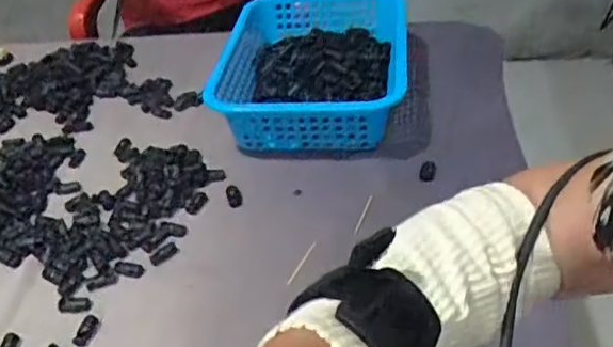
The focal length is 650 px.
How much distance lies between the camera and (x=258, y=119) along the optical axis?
700mm

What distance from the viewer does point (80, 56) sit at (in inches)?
37.47

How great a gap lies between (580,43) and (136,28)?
135.2 cm

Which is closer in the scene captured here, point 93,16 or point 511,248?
point 511,248

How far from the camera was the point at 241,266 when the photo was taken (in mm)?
608

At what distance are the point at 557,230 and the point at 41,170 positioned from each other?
2.017 ft

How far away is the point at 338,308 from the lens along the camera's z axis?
0.785 ft

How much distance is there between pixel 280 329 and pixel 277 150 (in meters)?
0.52

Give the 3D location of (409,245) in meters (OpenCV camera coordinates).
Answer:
(0.043, 0.030, 0.273)

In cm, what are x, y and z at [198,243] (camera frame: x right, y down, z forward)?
(-10.5, 6.9, 63.2)

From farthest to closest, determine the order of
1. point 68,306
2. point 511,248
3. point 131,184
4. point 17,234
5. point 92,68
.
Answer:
point 92,68, point 131,184, point 17,234, point 68,306, point 511,248

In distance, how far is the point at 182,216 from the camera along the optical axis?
66.6cm

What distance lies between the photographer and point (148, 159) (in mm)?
732

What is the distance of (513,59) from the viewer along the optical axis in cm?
180.5

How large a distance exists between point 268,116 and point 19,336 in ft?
1.05

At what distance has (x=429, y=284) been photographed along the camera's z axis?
263mm

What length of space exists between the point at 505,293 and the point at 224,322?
323 millimetres

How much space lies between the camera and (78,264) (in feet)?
2.03

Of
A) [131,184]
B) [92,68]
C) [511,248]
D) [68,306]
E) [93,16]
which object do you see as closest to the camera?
[511,248]

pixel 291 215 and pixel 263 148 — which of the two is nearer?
pixel 291 215

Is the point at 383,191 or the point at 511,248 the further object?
the point at 383,191

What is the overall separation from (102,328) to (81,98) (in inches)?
15.65

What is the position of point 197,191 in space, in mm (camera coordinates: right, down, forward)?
(-115, 19, 684)
